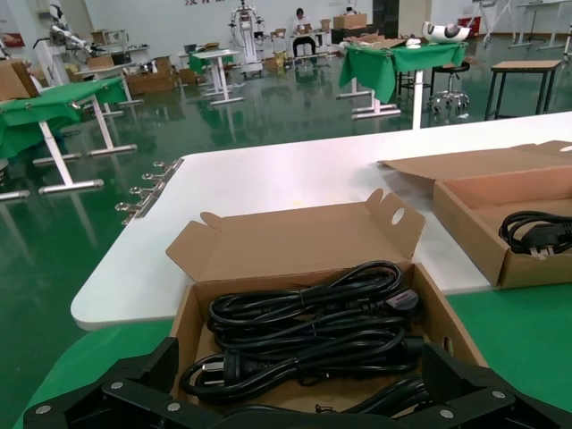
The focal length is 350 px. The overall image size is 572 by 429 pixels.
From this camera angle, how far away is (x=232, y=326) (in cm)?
34.2

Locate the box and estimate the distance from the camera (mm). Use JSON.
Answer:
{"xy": [186, 313], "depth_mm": 349}

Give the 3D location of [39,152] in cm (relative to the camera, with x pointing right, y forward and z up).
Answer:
(-307.2, 436.8, 75.4)

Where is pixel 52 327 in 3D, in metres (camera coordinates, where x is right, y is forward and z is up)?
(-1.094, 1.639, -0.545)

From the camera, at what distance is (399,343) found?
0.303 metres

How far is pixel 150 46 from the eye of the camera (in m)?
6.709

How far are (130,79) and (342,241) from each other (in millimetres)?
7007

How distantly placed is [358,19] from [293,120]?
2.118 m

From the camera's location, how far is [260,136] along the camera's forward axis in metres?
3.976

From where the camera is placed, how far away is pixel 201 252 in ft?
1.500

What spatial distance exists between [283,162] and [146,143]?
154.34 inches

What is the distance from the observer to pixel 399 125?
12.399ft

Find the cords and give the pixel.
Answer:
(304, 323)

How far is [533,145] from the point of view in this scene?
677 mm

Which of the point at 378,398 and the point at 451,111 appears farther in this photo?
the point at 451,111

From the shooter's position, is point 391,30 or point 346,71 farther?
point 391,30

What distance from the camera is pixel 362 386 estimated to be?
301 millimetres

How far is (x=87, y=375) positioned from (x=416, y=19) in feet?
24.426
